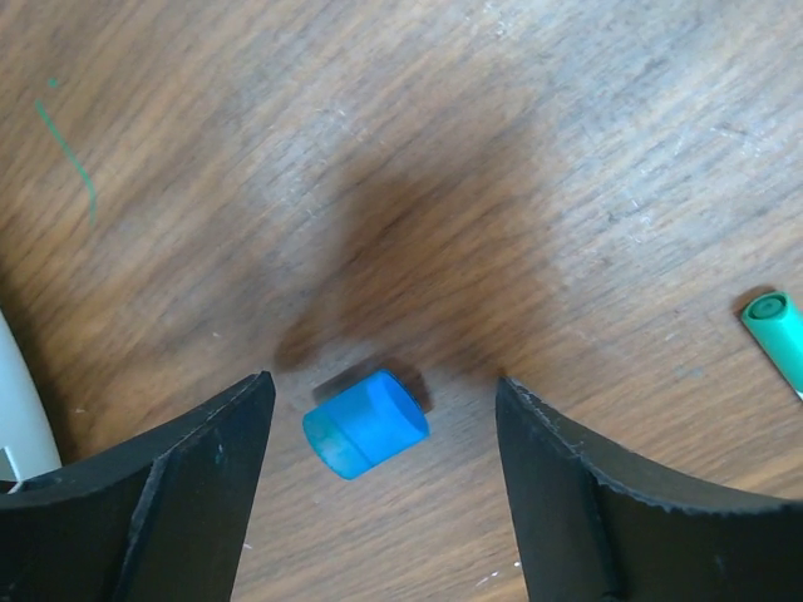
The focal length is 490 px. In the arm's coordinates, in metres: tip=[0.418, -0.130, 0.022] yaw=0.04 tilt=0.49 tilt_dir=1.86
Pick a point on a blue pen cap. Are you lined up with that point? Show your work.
Blue pen cap: pixel (369, 423)
Spot straight below the gripper: (382, 385)
Gap right in the picture ≈ -0.002 m
Gap up in the picture ≈ -0.007 m
Picture right, in the arm's axes = (cos(yaw), sin(yaw)) = (cos(0.04), sin(0.04)) = (0.999, 0.040)
Picture up, in the arm's axes = (-sin(yaw), cos(yaw)) = (-0.040, 0.999)
Move = gap right * picture right + gap up * picture up = -0.002 * (0.999, 0.040) + (-0.007) * (-0.040, 0.999) = (-0.002, -0.007) m
New position = tip + move = (0.418, -0.130) + (-0.002, -0.007) = (0.416, -0.137) m
Length of the move = sqrt((-0.002)^2 + (-0.007)^2) = 0.007 m
Lined up (within 0.02 m)? 0.007 < 0.02, so yes
